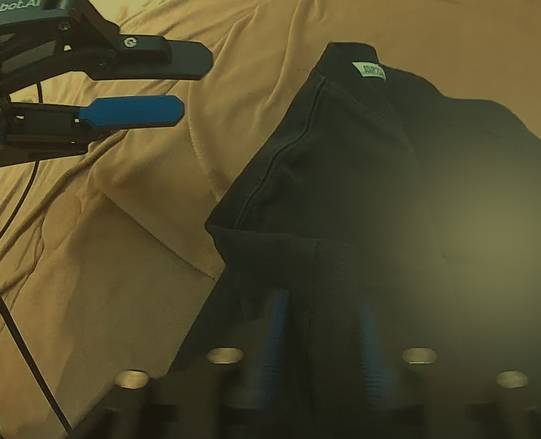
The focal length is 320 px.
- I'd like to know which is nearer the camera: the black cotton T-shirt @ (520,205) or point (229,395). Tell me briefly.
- Point (229,395), by the look of it.
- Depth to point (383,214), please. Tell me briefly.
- 0.153 meters or so.
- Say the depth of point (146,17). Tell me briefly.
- The depth is 0.402 meters.
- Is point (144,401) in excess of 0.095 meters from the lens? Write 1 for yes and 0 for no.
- 0
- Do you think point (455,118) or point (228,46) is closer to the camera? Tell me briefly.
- Point (455,118), it seems.
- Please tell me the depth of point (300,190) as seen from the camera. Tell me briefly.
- 0.165 meters from the camera.
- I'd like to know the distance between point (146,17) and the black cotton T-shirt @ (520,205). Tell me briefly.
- ~0.515 meters
